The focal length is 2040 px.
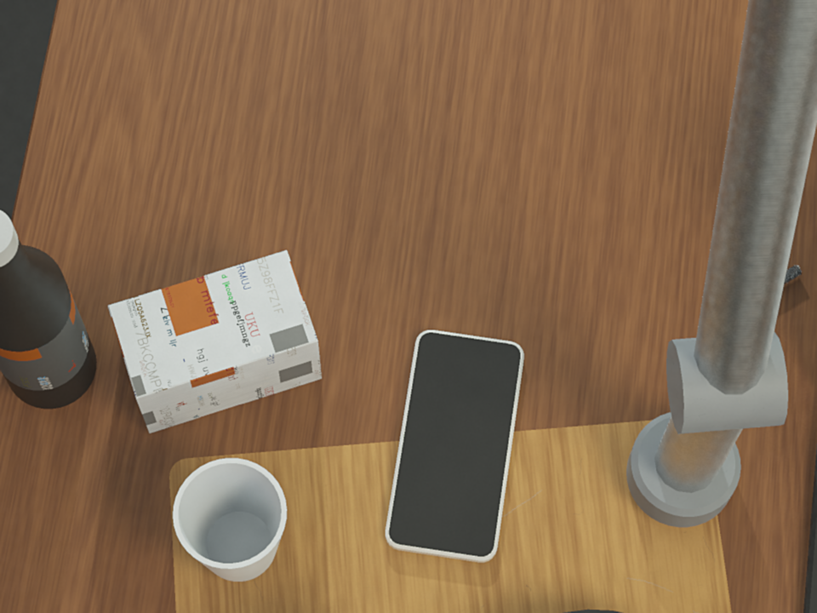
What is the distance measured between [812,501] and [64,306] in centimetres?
49.1

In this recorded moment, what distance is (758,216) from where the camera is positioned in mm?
992

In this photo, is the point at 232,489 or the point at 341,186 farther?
the point at 341,186

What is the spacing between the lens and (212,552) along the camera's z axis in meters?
1.30

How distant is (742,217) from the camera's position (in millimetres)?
997

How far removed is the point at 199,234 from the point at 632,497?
0.34m

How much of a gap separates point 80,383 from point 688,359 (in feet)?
1.37

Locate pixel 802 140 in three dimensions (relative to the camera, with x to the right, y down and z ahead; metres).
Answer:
(0.184, -0.078, 0.953)

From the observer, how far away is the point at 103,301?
1358 millimetres

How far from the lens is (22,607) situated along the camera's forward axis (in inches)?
50.66

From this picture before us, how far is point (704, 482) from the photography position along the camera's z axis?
1.26 m

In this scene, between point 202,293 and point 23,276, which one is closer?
point 23,276

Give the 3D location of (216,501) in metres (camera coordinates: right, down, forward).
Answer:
(-0.120, 0.123, 1.281)

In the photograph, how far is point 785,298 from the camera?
53.66 inches

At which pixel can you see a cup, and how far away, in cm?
(231, 518), 130.4 cm

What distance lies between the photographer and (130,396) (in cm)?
133.6

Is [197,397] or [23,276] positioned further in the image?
[197,397]

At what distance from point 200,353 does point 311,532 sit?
139mm
